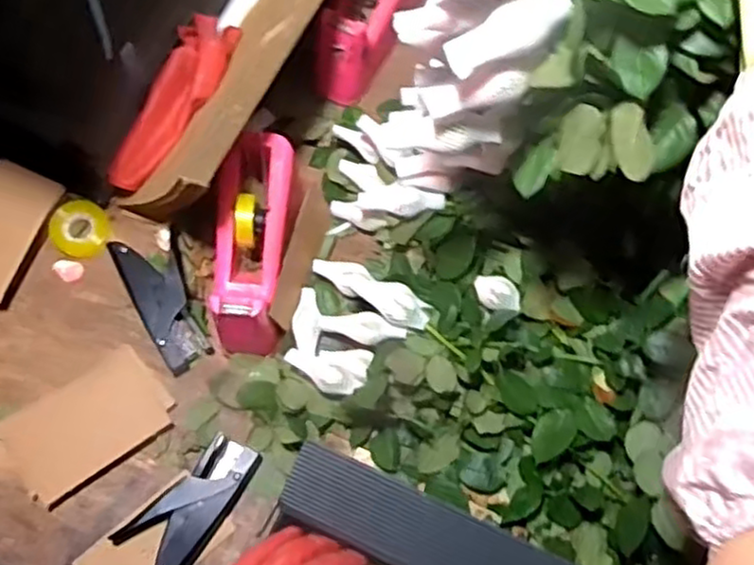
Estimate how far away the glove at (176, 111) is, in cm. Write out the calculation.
Edge pixels: (215, 17), (126, 194)
True size ≈ 20.4 cm
Apparent size = √((215 - 126)² + (194 - 17)²) = 198 px
Focal length ≈ 710 px
Distance = focal length × true size / apparent size = 710 × 20.4 / 198 = 73.2 cm
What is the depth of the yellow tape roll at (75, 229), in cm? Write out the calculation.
Edge pixels: (46, 229), (111, 229)
True size ≈ 6.8 cm
Apparent size = 111 - 46 = 65 px
Distance = focal length × true size / apparent size = 710 × 6.8 / 65 = 74.3 cm
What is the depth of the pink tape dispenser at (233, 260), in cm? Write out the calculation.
Edge pixels: (260, 132), (243, 354)
True size ≈ 21.4 cm
Apparent size = √((260 - 243)² + (354 - 132)²) = 223 px
Distance = focal length × true size / apparent size = 710 × 21.4 / 223 = 68.1 cm
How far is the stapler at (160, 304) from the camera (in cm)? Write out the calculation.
Edge pixels: (119, 241), (177, 376)
True size ≈ 15.1 cm
Apparent size = √((177 - 119)² + (376 - 241)²) = 147 px
Distance = focal length × true size / apparent size = 710 × 15.1 / 147 = 72.9 cm
